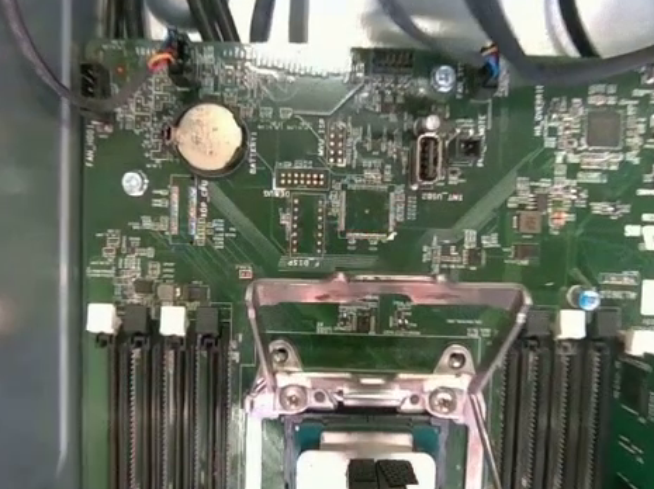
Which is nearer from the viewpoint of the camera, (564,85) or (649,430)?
(649,430)

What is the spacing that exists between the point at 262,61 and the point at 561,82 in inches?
3.58

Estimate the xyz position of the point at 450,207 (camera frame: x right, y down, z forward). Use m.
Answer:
(0.039, -0.012, 0.177)

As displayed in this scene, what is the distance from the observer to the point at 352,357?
0.177 m

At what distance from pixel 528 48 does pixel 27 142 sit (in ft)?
0.517

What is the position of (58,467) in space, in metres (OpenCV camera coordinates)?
(-0.082, 0.068, 0.168)

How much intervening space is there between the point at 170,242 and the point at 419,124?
0.085 m

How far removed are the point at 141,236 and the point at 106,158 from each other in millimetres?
27

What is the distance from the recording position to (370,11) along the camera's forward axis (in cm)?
19.1

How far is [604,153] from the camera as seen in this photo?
0.177 m

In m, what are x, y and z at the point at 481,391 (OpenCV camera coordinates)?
(0.050, 0.047, 0.176)

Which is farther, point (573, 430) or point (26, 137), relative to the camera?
point (573, 430)

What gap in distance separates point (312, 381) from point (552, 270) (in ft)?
0.277

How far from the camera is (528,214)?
0.175 meters

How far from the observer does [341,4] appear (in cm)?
19.1

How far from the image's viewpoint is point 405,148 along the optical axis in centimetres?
17.7

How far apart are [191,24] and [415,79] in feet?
0.257

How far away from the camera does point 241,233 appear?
0.582ft

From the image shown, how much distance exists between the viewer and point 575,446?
0.174 meters

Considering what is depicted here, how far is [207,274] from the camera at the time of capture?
6.99 inches
